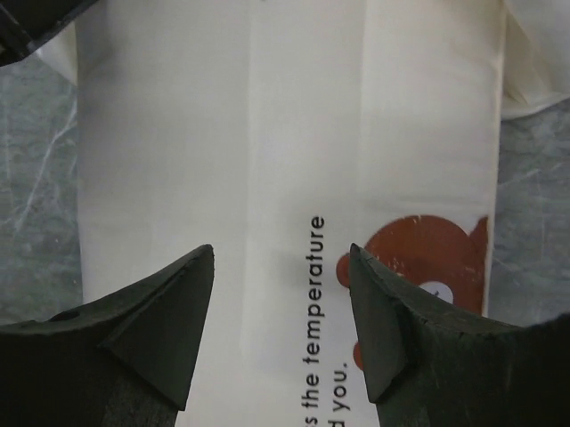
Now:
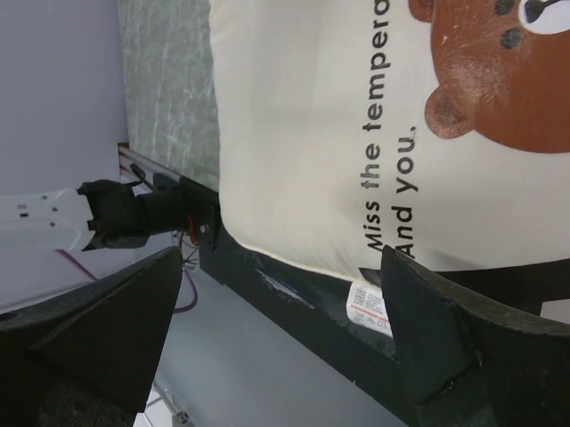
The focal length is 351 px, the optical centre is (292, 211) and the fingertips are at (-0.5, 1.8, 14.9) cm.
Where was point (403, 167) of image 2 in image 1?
[338, 393]
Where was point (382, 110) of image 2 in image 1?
[319, 348]
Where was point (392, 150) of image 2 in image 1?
[329, 380]
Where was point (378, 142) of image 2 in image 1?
[316, 373]
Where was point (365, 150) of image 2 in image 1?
[306, 378]
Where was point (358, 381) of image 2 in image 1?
out of view
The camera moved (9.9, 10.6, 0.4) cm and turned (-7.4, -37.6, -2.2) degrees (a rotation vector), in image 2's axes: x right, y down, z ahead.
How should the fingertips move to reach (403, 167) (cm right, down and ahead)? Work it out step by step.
Match in image 1: (338, 393)
Lens distortion: small
Without the rotation = (338, 393) rotated by (7.4, 37.6, 2.2) degrees = (617, 400)
Shift in y = 400 − 167 = 233 px
Pixels from centre = 400 − 211 = 189 px
Depth = (focal length × move down − pixels from centre × move ahead) / shift = (351 × 10.6 − 189 × 0.4) / 233 = (3720.6 − 75.6) / 233 = 3645 / 233 = 15.6 cm
Right of the camera = (x − centre x) × depth / focal length = (403 − 292) × 15.6 / 351 = 4.9 cm
Down from the camera = (y − centre y) × depth / focal length = (167 − 211) × 15.6 / 351 = -2.0 cm
From the fingertips = (right, down, depth) − fingertips = (4.9, -2.0, 15.6) − (-0.5, 1.8, 14.9) = (5.4, -3.8, 0.7) cm
If I closed now, would that point be between the fingertips? no
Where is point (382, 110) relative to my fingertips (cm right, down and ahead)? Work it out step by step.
Match in image 1: (319, 348)
Lens distortion: small
Without the rotation = (319, 348) rotated by (7.4, 37.6, 2.2) degrees = (591, 338)
Shift in y = 338 − 110 = 228 px
Pixels from centre = 338 − 211 = 127 px
Depth = (focal length × move down − pixels from centre × move ahead) / shift = (351 × 10.6 − 127 × 0.4) / 228 = (3720.6 − 50.8) / 228 = 3669.8 / 228 = 16.1 cm
Right of the camera = (x − centre x) × depth / focal length = (382 − 292) × 16.1 / 351 = 4.1 cm
Down from the camera = (y − centre y) × depth / focal length = (110 − 211) × 16.1 / 351 = -4.6 cm
From the fingertips = (right, down, depth) − fingertips = (4.1, -4.6, 16.1) − (-0.5, 1.8, 14.9) = (4.6, -6.4, 1.2) cm
If I closed now, would that point be between the fingertips? no
